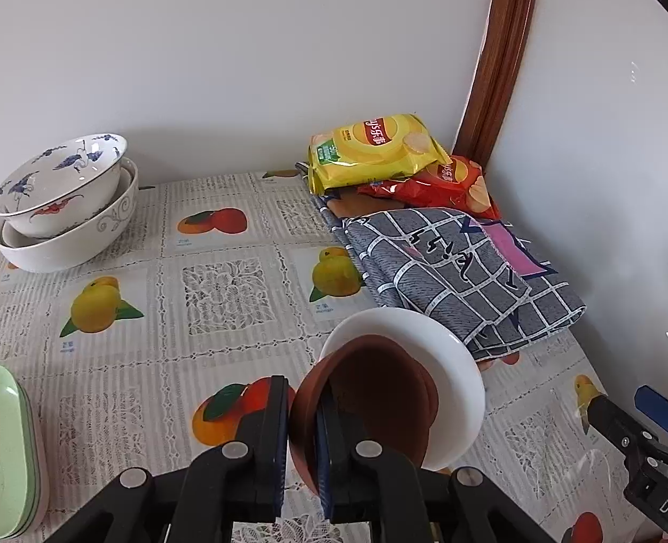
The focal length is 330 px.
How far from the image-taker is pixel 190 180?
1.437 feet

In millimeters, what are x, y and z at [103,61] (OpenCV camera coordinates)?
(-281, -284, 280)

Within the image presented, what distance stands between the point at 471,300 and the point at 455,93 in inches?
17.48

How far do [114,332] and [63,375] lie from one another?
0.064 m

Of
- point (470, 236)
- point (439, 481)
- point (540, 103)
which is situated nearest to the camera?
point (439, 481)

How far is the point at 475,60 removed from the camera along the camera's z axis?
48.9 centimetres

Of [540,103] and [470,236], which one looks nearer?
[470,236]

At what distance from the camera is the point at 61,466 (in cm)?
14.8

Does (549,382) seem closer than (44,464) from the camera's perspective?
No

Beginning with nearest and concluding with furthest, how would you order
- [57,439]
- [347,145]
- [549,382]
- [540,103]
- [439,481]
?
1. [439,481]
2. [57,439]
3. [549,382]
4. [347,145]
5. [540,103]

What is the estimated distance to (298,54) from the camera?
39.5cm

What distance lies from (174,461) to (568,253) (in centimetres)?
61.2

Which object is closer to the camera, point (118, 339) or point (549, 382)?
point (118, 339)

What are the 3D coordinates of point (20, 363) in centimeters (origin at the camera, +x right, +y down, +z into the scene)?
(-28.6, 7.7, 18.9)

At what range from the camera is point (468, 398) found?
21.0 cm

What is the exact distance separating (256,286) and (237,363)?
8.6 cm

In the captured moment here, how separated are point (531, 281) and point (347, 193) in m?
0.270

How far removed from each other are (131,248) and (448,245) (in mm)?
353

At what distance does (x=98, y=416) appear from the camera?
185 mm

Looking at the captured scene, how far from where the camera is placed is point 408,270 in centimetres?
28.6

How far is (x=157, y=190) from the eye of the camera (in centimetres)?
40.8

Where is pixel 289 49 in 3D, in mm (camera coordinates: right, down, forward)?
(-52, -316, 384)

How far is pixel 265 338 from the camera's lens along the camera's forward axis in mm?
271
